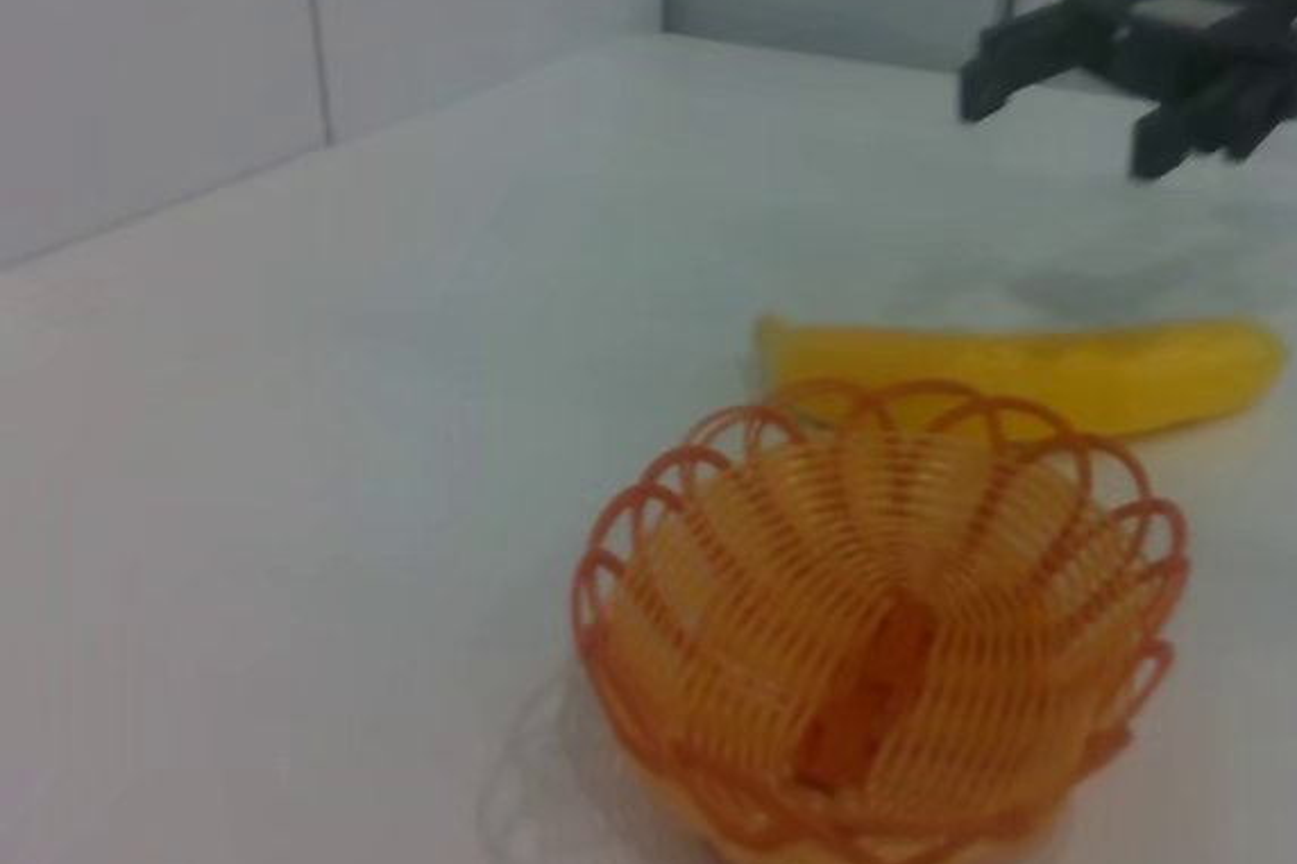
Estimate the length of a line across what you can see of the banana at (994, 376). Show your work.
Real size ≈ 17.8 cm
Edge pixels: (760, 374), (1274, 379)
Size in pixels = √((1274 - 760)² + (379 - 374)²) = 514 px
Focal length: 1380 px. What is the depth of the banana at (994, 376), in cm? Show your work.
Depth = focal length × real size / size in pixels = 1380 × 17.8 / 514 = 47.8 cm
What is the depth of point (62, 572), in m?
0.377
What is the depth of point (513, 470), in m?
0.434
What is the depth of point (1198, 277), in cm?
60.5
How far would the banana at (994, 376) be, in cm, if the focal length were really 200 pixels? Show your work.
Depth = focal length × real size / size in pixels = 200 × 17.8 / 514 = 6.9 cm
